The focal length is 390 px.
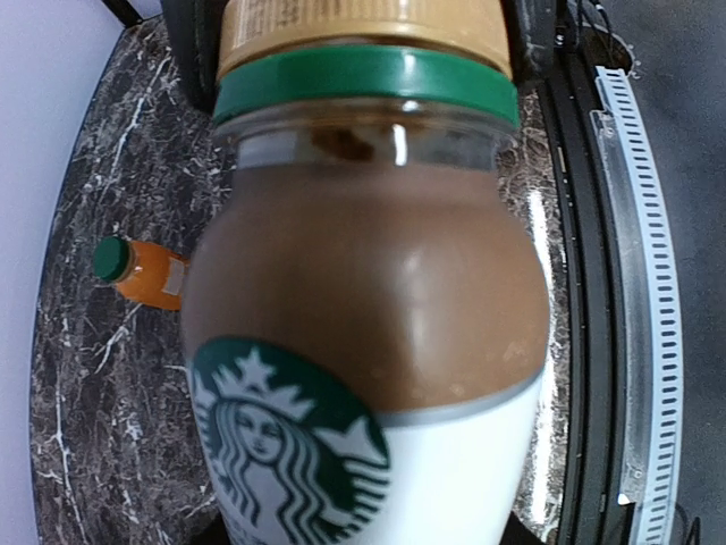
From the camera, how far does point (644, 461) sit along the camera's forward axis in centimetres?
26.3

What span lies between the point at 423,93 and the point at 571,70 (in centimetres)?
46.0

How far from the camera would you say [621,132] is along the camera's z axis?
13.29 inches

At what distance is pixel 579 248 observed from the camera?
0.331 m

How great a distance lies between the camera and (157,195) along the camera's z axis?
0.448 meters

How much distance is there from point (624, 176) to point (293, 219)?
41.2cm

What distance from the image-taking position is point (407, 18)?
0.043 meters

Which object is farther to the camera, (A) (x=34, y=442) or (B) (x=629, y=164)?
(A) (x=34, y=442)

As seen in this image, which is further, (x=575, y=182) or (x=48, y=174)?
(x=48, y=174)

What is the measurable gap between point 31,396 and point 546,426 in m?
0.680

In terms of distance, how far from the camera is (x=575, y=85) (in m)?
0.361

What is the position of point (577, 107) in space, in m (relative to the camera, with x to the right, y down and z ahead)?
(0.251, -0.186, 0.358)

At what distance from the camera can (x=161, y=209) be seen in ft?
1.444

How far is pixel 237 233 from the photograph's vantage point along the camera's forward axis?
0.051m

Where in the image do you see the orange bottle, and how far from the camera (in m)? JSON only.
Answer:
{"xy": [149, 276], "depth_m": 0.328}

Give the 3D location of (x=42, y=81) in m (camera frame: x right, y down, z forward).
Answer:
(-0.529, -0.328, 0.456)

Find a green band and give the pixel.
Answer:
(363, 80)

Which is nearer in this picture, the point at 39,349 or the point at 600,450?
the point at 600,450
